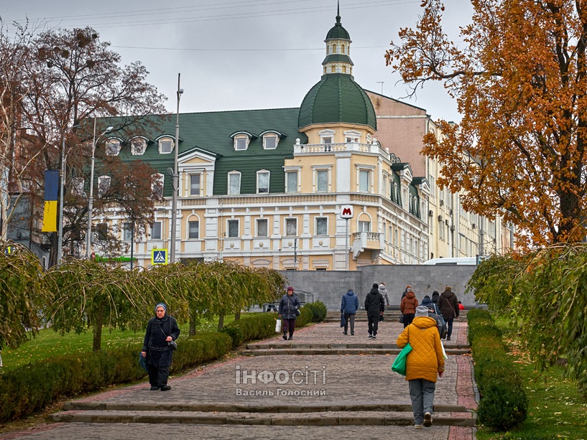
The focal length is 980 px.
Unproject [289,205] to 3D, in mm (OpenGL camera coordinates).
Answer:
(-262, 1069, -73080)

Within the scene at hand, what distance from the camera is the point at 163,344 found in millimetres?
19836

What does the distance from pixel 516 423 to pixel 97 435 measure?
20.5 ft

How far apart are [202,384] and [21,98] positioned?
1807cm

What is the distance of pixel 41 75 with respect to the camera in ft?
128

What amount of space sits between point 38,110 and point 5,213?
36.8 ft

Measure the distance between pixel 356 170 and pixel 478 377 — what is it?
54.3 meters

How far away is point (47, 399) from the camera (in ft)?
56.7

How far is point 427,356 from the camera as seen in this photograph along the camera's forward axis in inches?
588

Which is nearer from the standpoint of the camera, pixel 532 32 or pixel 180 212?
pixel 532 32

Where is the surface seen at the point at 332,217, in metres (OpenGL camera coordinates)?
(2.85, 0.21, -72.02)

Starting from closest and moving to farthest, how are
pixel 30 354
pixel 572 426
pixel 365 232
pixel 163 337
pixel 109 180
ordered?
pixel 572 426, pixel 163 337, pixel 30 354, pixel 109 180, pixel 365 232

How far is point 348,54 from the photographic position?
246ft

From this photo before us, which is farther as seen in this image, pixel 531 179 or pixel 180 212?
pixel 180 212

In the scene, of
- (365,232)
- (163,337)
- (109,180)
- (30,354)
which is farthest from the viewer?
(365,232)

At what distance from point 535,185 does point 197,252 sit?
54487 millimetres

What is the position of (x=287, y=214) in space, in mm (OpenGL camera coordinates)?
(-476, 429, -73228)

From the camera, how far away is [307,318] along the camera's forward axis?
4208 centimetres

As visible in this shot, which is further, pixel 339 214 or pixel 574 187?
pixel 339 214

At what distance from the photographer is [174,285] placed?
26.1m

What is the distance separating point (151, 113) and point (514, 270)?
2488cm

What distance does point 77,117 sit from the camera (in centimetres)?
4130

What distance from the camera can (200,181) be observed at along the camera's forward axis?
75473 mm
